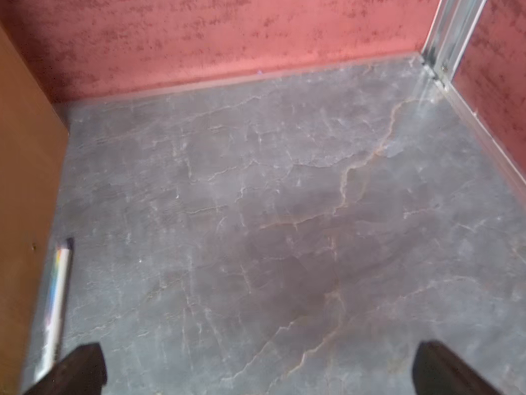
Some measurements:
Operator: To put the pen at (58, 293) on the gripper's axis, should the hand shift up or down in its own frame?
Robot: Shift down.
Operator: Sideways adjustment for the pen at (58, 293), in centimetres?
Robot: My estimate is 14.9 cm left.
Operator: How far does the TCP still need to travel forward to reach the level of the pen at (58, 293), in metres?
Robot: About 0.125 m.
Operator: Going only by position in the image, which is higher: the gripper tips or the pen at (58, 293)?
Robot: The pen at (58, 293) is higher in the image.
